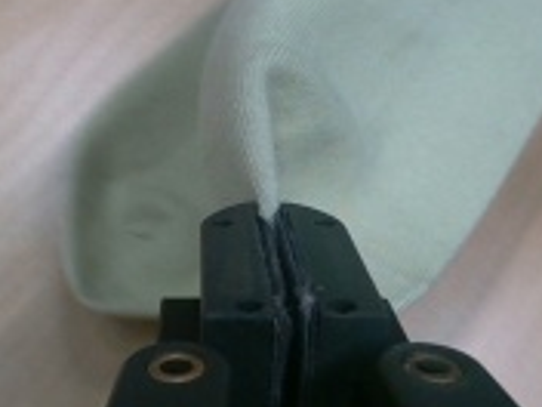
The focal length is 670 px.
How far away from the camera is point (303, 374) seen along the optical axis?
77mm

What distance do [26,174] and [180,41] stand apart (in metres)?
0.07

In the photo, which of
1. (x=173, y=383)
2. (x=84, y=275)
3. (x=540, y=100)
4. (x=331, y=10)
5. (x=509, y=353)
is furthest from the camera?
(x=509, y=353)

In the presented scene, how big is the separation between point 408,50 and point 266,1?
41mm

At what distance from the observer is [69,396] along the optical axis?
0.17 metres

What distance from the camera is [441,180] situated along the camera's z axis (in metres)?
0.14

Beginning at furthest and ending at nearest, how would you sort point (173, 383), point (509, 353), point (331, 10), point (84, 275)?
1. point (509, 353)
2. point (84, 275)
3. point (331, 10)
4. point (173, 383)

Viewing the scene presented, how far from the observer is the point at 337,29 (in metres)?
0.12

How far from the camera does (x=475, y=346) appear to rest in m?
0.21

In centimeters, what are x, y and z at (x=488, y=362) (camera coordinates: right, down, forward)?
(6.4, 4.8, 20.4)

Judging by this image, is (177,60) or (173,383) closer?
(173,383)

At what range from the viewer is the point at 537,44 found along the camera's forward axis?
0.16 metres

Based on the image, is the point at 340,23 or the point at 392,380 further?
the point at 340,23

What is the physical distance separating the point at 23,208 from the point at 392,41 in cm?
11.1

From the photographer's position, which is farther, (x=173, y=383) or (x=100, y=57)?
(x=100, y=57)

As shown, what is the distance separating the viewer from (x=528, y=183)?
240 mm

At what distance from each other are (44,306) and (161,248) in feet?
0.12

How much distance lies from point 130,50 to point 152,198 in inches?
2.25

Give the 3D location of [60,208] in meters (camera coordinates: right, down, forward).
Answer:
(-0.061, 0.001, 0.189)

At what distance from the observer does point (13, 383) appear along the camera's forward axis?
0.16m

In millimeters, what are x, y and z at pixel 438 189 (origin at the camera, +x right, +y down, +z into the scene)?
(34, -3, 140)

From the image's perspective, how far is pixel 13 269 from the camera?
0.581ft

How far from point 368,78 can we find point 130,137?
0.09 metres
